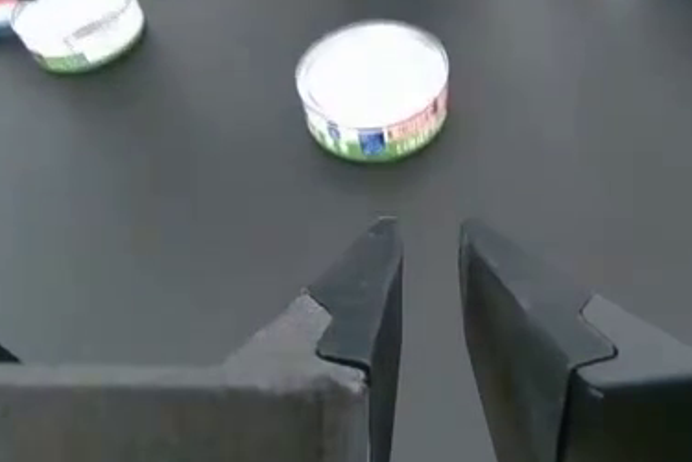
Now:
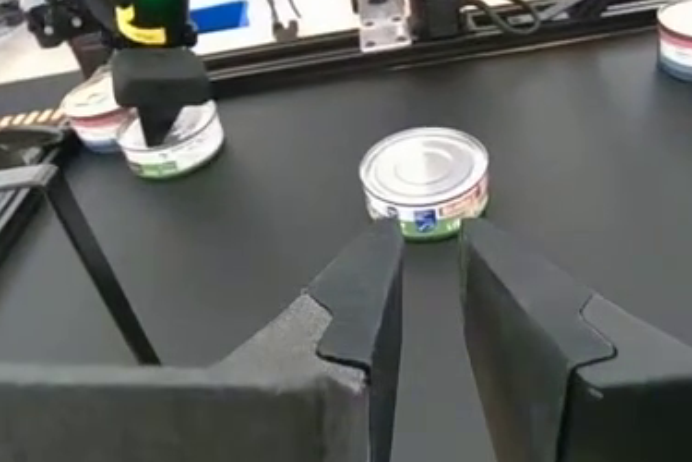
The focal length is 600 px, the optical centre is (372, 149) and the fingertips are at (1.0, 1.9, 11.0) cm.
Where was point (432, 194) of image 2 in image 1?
[381, 112]
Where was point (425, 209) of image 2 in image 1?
[371, 131]
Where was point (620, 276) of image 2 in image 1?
[591, 221]
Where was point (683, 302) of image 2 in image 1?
[660, 251]
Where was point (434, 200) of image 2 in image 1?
[383, 120]
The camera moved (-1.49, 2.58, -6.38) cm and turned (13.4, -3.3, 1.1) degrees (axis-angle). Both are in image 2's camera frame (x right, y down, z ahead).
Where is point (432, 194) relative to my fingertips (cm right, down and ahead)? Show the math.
In image 1: (381, 112)
Lens distortion: small
Without the rotation = (381, 112) rotated by (-13.4, 3.3, -1.1) degrees = (417, 253)
Disparity in y = 253 - 194 = 59 px
Pixels from centre = 253 - 149 = 104 px
Depth = (focal length · move down - pixels from centre · move ahead) / disparity = (600 · 2.58 - 104 · (-6.38)) / 59 = (1548 - (-663.52)) / 59 = 2211.52 / 59 = 37.5 cm
Right of the camera = (x - centre x) · depth / focal length = (432 - 372) · 37.5 / 600 = 3.8 cm
Down from the camera = (y - centre y) · depth / focal length = (194 - 149) · 37.5 / 600 = 2.8 cm
From the fingertips = (right, down, depth) - fingertips = (3.8, 2.8, 37.5) - (1.0, 1.9, 11.0) = (2.8, 0.9, 26.5) cm
If I closed now, would that point be between the fingertips? no
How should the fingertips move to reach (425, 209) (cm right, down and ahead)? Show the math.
In image 1: (371, 131)
Lens distortion: small
Without the rotation = (371, 131) rotated by (-13.4, 3.3, -1.1) degrees = (407, 273)
Disparity in y = 273 - 209 = 64 px
Pixels from centre = 273 - 149 = 124 px
Depth = (focal length · move down - pixels from centre · move ahead) / disparity = (600 · 2.58 - 124 · (-6.38)) / 64 = (1548 - (-791.12)) / 64 = 2339.12 / 64 = 36.5 cm
Right of the camera = (x - centre x) · depth / focal length = (425 - 372) · 36.5 / 600 = 3.2 cm
Down from the camera = (y - centre y) · depth / focal length = (209 - 149) · 36.5 / 600 = 3.6 cm
From the fingertips = (right, down, depth) - fingertips = (3.2, 3.6, 36.5) - (1.0, 1.9, 11.0) = (2.2, 1.7, 25.5) cm
If I closed now, would that point be between the fingertips? no
